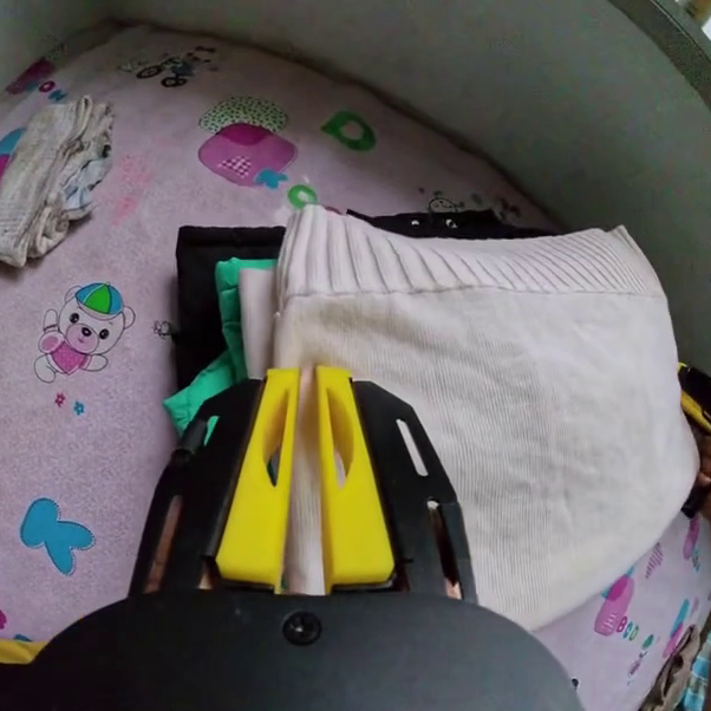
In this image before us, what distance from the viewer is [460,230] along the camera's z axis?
1.451ft

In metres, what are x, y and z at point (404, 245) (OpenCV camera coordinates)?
(0.031, -0.068, 0.199)

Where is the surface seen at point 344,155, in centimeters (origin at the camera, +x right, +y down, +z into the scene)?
(-0.7, -31.1, 46.5)

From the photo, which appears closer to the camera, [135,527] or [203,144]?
[135,527]

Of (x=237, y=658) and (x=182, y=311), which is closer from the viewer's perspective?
(x=237, y=658)

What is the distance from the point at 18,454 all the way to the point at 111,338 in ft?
0.605

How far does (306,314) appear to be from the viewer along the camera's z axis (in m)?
0.170

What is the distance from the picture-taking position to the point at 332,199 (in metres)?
0.434

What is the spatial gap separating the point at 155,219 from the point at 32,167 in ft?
0.774

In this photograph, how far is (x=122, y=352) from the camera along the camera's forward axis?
30.3cm

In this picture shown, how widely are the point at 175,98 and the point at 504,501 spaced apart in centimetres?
69.9

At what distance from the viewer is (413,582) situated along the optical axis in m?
0.058

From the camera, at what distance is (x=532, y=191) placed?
56.3 cm

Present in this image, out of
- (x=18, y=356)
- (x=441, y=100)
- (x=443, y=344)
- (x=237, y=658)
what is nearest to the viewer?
(x=237, y=658)

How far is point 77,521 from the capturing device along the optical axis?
241 mm

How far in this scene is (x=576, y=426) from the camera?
0.586ft

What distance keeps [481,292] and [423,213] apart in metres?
0.313

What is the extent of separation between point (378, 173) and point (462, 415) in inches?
17.22

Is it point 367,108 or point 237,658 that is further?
point 367,108

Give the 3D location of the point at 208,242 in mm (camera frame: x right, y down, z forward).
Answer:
(-145, -117, 303)

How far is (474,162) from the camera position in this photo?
553mm

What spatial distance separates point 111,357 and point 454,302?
344 millimetres

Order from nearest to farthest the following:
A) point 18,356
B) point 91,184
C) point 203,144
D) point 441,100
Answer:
point 18,356, point 91,184, point 203,144, point 441,100
